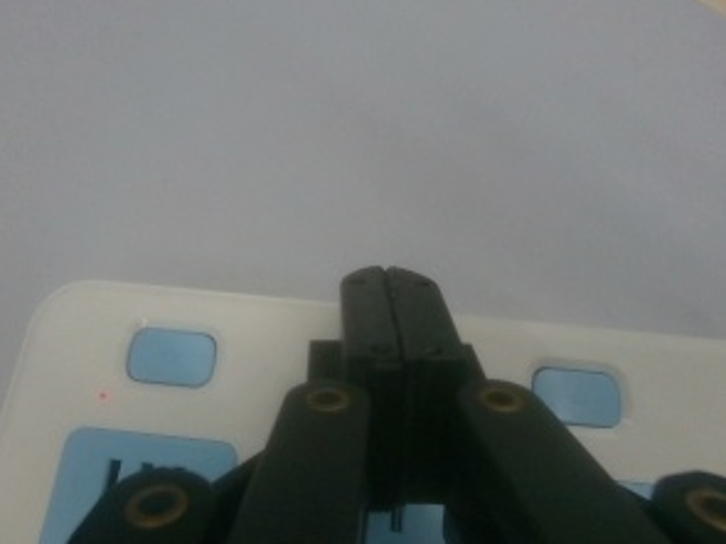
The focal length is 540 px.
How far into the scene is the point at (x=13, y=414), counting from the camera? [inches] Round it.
4in

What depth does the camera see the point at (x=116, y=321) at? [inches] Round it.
4in

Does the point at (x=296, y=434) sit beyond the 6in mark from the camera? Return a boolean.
False

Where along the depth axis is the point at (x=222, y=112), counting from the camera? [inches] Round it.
7in

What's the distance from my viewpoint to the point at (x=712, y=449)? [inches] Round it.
4in

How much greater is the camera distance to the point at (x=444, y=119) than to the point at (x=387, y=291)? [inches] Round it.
3in

